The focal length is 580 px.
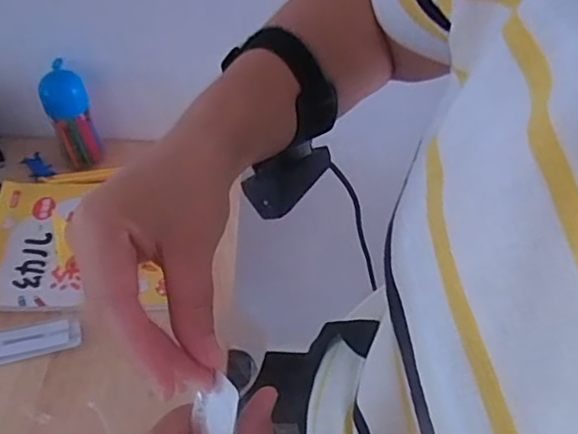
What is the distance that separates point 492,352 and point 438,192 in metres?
0.073

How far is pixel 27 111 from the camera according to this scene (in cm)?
79.3

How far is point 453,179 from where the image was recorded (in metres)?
0.252

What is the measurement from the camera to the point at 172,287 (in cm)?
25.2

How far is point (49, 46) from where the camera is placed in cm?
74.1

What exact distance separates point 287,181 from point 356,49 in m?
0.095

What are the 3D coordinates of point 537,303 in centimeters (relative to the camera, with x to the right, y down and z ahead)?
(9.0, 3.2, 21.5)

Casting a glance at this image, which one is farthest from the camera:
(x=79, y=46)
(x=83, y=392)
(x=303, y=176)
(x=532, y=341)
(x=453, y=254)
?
(x=79, y=46)

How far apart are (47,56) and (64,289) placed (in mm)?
313

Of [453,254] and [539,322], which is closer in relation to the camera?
[539,322]

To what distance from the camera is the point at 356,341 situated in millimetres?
427

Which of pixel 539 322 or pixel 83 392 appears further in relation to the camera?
pixel 83 392

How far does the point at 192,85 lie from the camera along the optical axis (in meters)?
0.864

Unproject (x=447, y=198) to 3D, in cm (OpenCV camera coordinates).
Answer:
(6.6, -0.8, 24.9)

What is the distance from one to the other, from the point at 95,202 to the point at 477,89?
0.173 m

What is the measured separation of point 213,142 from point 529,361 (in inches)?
6.80

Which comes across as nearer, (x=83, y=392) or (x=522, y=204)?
(x=522, y=204)

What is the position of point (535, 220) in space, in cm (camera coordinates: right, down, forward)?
(9.1, 0.2, 22.0)

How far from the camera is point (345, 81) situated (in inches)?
14.99

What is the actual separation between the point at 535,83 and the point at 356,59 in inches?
6.51

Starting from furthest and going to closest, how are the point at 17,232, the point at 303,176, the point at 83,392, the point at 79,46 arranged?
1. the point at 79,46
2. the point at 17,232
3. the point at 83,392
4. the point at 303,176

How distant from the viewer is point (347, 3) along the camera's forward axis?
1.268 feet

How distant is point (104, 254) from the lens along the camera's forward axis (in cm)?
23.3
